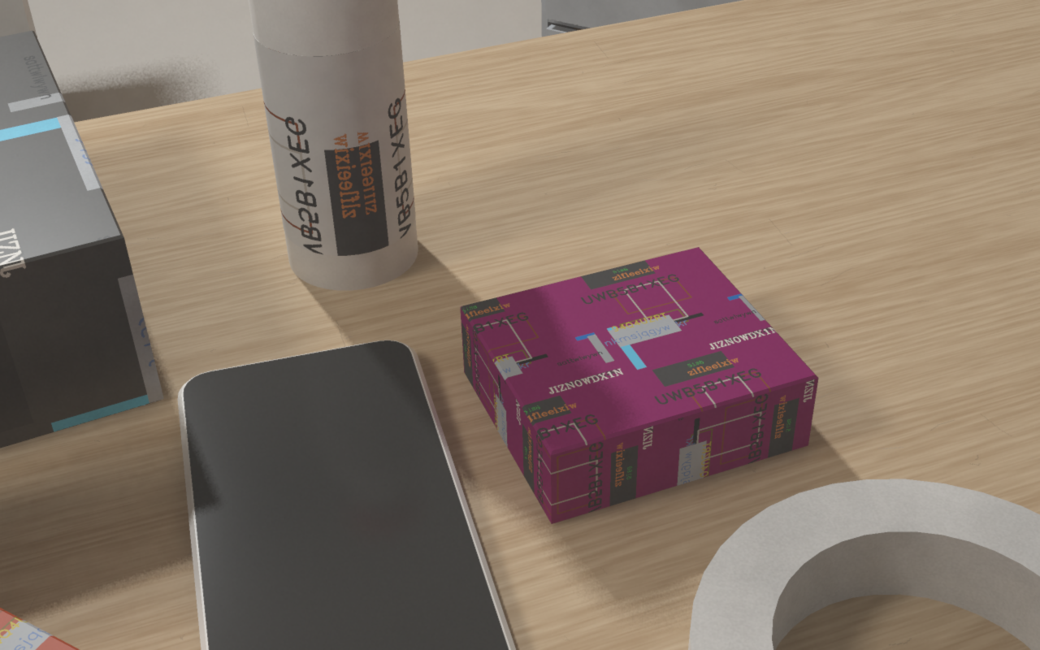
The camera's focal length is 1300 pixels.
estimated depth of pixel (499, 491) - 0.38 m.
estimated depth of the box near (634, 381) - 0.38 m.
estimated depth of pixel (371, 634) - 0.33 m.
estimated depth of pixel (412, 413) - 0.40 m.
estimated depth of pixel (49, 545) - 0.37 m.
estimated depth of pixel (267, 166) - 0.53 m.
pixel (721, 516) z-depth - 0.37 m.
estimated depth of pixel (138, 240) - 0.49 m.
